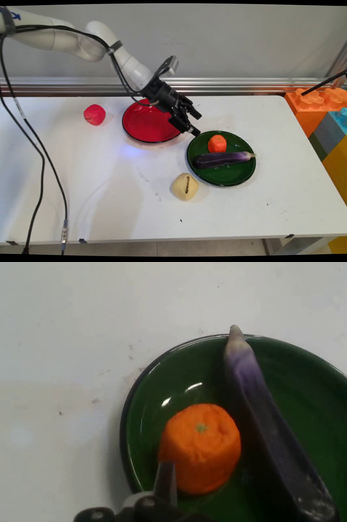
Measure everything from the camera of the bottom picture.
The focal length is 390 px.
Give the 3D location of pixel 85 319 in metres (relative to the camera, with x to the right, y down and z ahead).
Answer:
(-0.089, -0.075, 0.411)

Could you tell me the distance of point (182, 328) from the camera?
1.378 ft

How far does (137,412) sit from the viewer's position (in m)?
0.318

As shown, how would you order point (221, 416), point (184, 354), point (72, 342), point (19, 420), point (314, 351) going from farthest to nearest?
point (314, 351)
point (72, 342)
point (184, 354)
point (19, 420)
point (221, 416)

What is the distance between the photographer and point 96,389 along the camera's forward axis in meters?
0.358

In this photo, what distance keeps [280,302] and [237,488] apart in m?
0.254

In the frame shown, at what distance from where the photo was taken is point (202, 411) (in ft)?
0.969

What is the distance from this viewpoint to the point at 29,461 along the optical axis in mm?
308

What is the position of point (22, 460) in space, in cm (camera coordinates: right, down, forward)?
(-11.6, 5.3, 30.8)

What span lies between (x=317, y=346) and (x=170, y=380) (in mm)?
182

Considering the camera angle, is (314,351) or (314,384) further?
(314,351)

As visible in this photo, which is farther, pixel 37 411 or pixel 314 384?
pixel 314 384

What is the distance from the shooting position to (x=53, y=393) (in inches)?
13.75

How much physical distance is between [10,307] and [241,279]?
0.864 ft

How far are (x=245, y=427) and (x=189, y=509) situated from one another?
80 millimetres

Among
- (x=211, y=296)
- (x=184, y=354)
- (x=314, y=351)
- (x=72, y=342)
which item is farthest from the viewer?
(x=211, y=296)

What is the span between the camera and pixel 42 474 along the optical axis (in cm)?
30.3

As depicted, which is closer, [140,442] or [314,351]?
[140,442]

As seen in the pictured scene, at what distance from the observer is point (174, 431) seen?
0.284 m

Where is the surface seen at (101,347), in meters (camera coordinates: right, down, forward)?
(-0.070, -0.044, 0.389)

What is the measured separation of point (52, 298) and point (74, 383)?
0.116 metres

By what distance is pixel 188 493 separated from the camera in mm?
299

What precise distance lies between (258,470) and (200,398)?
8.9cm
